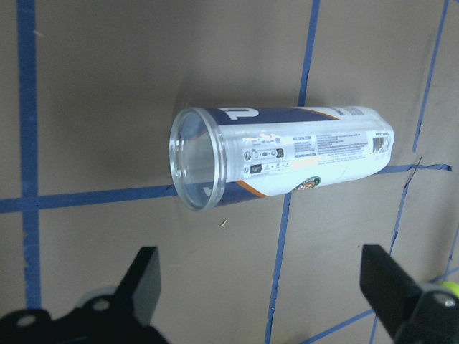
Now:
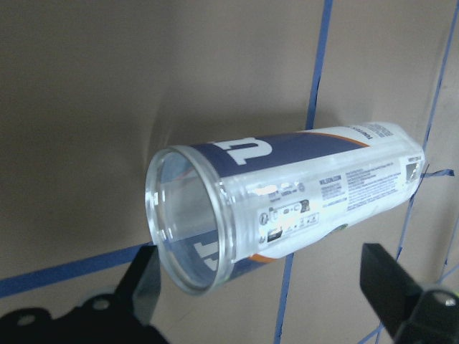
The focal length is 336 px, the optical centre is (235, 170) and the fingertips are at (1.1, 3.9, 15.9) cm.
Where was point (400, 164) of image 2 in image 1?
[367, 136]
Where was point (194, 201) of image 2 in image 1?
[204, 151]
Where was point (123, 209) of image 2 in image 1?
[154, 155]
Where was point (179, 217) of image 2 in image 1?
[192, 161]
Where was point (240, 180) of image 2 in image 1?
[232, 129]
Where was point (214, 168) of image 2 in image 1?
[214, 120]
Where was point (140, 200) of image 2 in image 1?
[166, 149]
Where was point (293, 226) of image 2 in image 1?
[270, 166]
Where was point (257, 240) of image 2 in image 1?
[242, 170]
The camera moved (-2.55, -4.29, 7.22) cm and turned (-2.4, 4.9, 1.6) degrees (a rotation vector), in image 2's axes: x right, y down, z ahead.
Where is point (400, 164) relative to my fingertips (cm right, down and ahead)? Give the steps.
Match in image 1: (367, 136)
Lens distortion: small
With the camera's turn undone = (367, 136) rotated by (2.4, -4.9, -1.6) degrees = (334, 120)
Parallax in x = 334 - 400 = -66 px
Pixels from centre = 334 - 235 = 99 px
Depth = (focal length * move right - pixels from centre * move ahead) / parallax = (336 * (-2.55) - 99 * 7.22) / (-66) = (-856.8 - 714.78) / (-66) = -1571.58 / (-66) = 23.8 cm
Right of the camera = (x - centre x) * depth / focal length = (400 - 235) * 23.8 / 336 = 11.7 cm
Down from the camera = (y - centre y) * depth / focal length = (164 - 170) * 23.8 / 336 = -0.4 cm
Offset = (right, down, depth) - fingertips = (11.7, -0.4, 23.8) - (1.1, 3.9, 15.9) = (10.6, -4.3, 7.9) cm
Would closing now pinch that exact spot? no
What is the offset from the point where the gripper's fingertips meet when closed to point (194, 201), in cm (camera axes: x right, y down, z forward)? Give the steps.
Match in image 1: (204, 151)
Lens distortion: small
With the camera's turn undone = (204, 151) rotated by (2.4, -4.9, -1.6) degrees = (174, 138)
Parallax in y = 138 - 201 = -63 px
Pixels from centre = 138 - 170 = -32 px
Depth = (focal length * move down - pixels from centre * move ahead) / parallax = (336 * (-4.29) - (-32) * 7.22) / (-63) = (-1441.44 - (-231.04)) / (-63) = -1210.4 / (-63) = 19.2 cm
Right of the camera = (x - centre x) * depth / focal length = (194 - 235) * 19.2 / 336 = -2.3 cm
Down from the camera = (y - centre y) * depth / focal length = (201 - 170) * 19.2 / 336 = 1.8 cm
Offset = (right, down, depth) - fingertips = (-2.3, 1.8, 19.2) - (1.1, 3.9, 15.9) = (-3.4, -2.1, 3.3) cm
Would closing now pinch that exact spot? no
